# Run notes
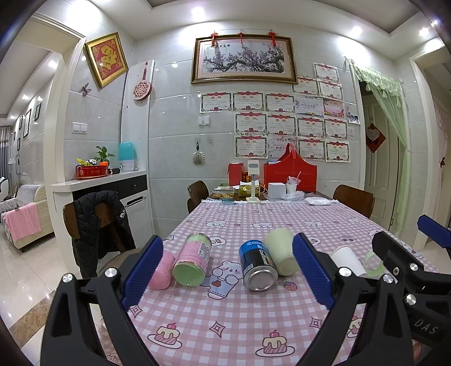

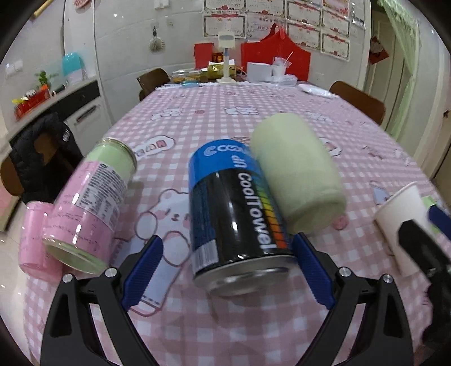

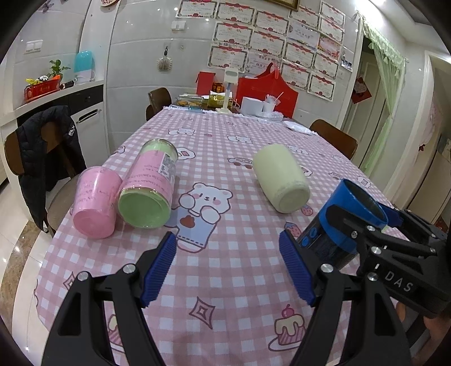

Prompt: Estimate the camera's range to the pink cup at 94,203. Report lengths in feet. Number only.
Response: 0.5

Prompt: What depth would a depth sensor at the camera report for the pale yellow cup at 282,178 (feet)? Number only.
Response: 0.8

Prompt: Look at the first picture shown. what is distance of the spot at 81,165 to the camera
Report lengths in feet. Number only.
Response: 2.9

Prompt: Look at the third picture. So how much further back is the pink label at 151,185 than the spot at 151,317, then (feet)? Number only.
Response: 0.2

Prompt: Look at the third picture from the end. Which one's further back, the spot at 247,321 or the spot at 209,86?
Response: spot at 209,86

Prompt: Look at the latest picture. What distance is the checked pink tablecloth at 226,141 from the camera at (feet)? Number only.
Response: 1.6

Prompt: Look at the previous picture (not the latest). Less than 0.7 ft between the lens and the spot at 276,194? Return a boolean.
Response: True

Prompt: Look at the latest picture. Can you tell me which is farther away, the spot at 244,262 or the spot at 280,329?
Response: spot at 244,262

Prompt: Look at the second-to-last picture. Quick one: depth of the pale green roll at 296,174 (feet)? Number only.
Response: 0.4

